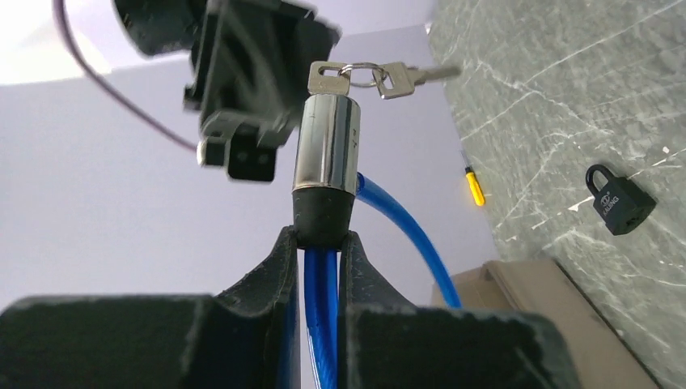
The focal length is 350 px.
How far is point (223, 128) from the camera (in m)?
0.234
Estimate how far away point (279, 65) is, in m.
0.168
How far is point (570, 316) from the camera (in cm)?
49.0
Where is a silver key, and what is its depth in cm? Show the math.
Location: (322, 84)
Edges: (308, 77), (349, 78)
Apparent span = sqrt((349 - 308)^2 + (78 - 77)^2) = 41 px
Actual span: about 1.9 cm
Distance = focal length * actual span / apparent span = 350 * 1.9 / 41 = 16.2 cm
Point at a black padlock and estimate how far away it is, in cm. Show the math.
Location: (622, 204)
Edges: (585, 174), (640, 222)
Apparent span = sqrt((640 - 585)^2 + (222 - 174)^2) = 73 px
Actual span: about 8.7 cm
Distance = focal length * actual span / apparent span = 350 * 8.7 / 73 = 41.7 cm
